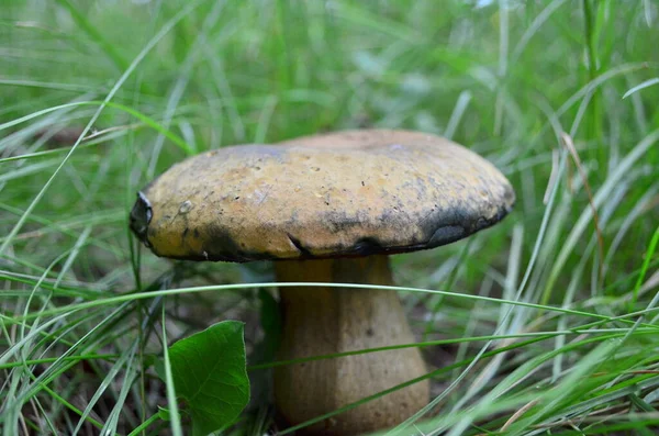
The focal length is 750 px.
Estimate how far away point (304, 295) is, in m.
0.26
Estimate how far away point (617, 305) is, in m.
0.27
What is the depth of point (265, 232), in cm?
20.2
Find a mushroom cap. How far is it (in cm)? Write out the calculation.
Pixel: (322, 199)
Edges: (131, 212), (510, 186)
Apparent span = sqrt((510 - 131)^2 + (212 - 186)^2) = 380 px
Actual span: about 10.8 cm
Depth = focal length * actual span / apparent span = 750 * 10.8 / 380 = 21.3 cm
